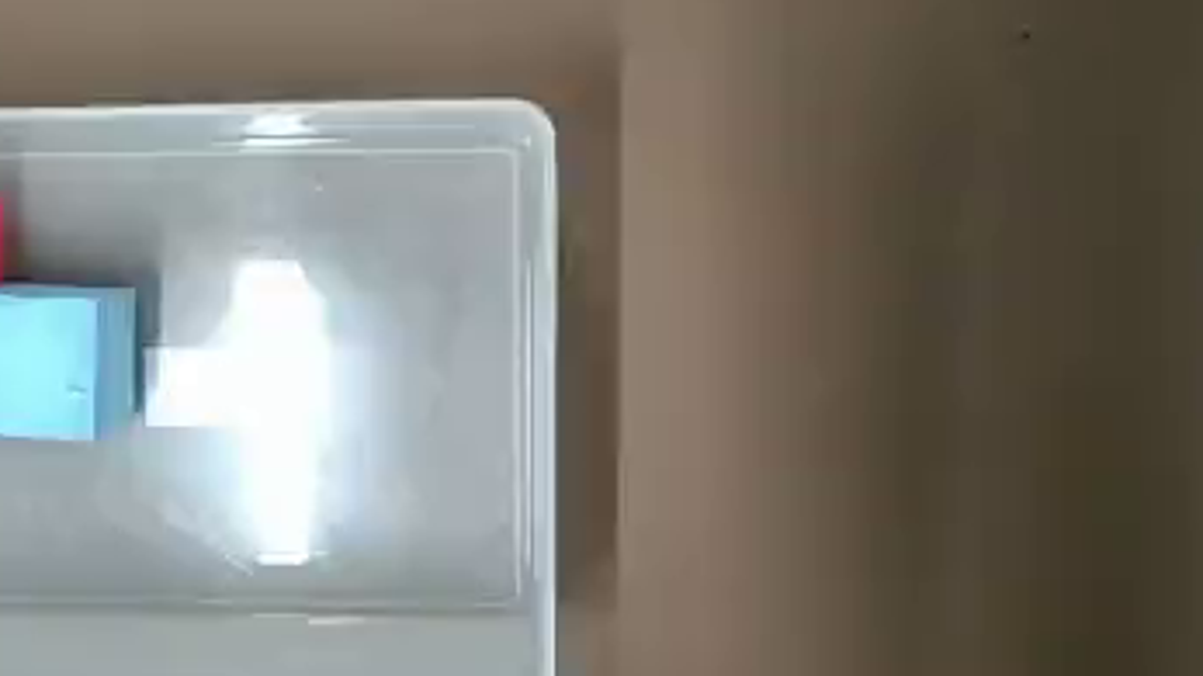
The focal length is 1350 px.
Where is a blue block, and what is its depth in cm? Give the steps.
Location: (39, 355)
Endpoints: (45, 289), (45, 438)
Span in the image = 438 - 289 = 149 px
Actual span ≈ 6.2 cm
Depth = focal length × actual span / span in the image = 1350 × 6.2 / 149 = 56.2 cm
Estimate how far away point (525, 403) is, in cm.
60.6
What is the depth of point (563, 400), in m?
0.607
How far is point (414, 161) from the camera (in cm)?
59.7
